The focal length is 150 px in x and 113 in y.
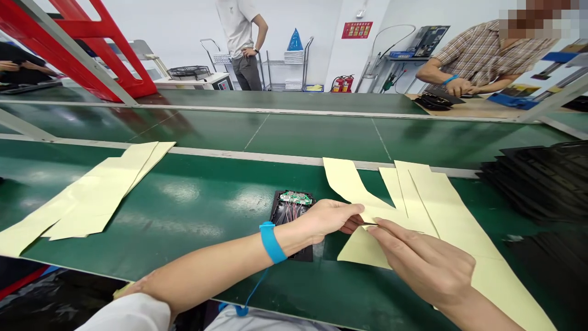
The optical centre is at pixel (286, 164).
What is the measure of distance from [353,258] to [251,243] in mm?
166

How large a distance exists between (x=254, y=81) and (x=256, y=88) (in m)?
0.11

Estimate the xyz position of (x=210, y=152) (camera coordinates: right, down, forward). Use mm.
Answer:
(-279, -60, 537)

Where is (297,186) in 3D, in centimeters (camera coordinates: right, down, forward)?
(3.4, 7.9, 41.5)

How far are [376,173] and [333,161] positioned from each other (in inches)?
5.47

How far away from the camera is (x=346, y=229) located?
0.806ft

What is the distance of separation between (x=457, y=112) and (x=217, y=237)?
1334mm

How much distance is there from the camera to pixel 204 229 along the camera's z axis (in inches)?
13.21

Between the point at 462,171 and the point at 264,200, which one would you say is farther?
the point at 462,171

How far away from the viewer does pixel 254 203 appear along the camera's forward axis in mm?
374

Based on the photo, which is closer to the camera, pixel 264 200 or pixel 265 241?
pixel 265 241

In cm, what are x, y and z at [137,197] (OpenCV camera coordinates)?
(-41.7, 12.0, 40.7)

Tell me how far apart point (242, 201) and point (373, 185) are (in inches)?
14.38

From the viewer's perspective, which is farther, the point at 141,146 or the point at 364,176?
the point at 141,146

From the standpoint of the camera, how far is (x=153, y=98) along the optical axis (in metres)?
1.03

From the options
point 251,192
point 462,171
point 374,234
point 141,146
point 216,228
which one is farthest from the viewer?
point 141,146

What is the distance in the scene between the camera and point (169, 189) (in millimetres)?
417

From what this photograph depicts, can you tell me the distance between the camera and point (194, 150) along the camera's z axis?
21.76 inches

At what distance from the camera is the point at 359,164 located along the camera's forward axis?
0.47 m

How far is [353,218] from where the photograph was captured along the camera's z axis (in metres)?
0.24

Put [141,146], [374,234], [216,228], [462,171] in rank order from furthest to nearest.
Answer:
1. [141,146]
2. [462,171]
3. [216,228]
4. [374,234]

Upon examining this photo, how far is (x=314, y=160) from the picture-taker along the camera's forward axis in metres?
0.48

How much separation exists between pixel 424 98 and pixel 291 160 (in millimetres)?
1023
